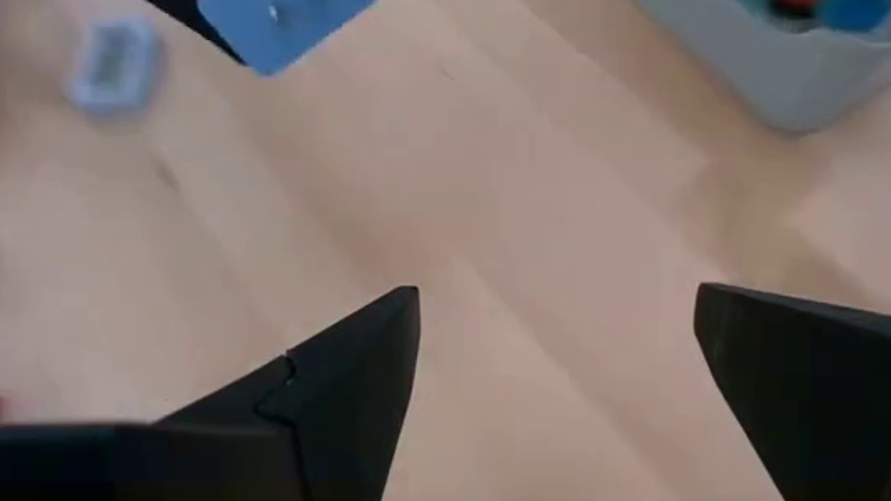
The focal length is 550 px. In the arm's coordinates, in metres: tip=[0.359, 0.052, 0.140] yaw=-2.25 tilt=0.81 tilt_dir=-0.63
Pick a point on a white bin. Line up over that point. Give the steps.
White bin: at (803, 75)
Going straight down, the gripper lands at: (556, 408)
Offset right in the picture ~ 0.125 m
Offset up in the picture ~ 0.147 m
Picture right, in the arm's axes = (cos(yaw), sin(yaw)) = (cos(-2.25), sin(-2.25)) = (-0.628, -0.778)
Picture up, in the arm's axes = (-sin(yaw), cos(yaw)) = (0.778, -0.628)
Move = offset right * picture right + offset up * picture up = 0.125 * (-0.628, -0.778) + 0.147 * (0.778, -0.628) = (0.036, -0.190) m
Target = tip + move = (0.359, 0.052) + (0.036, -0.190) = (0.395, -0.138) m
Length of the move = sqrt(0.036**2 + (-0.190)**2) = 0.193 m
Lined up before the move (within 0.02 m)? 0.193 >= 0.02, so no
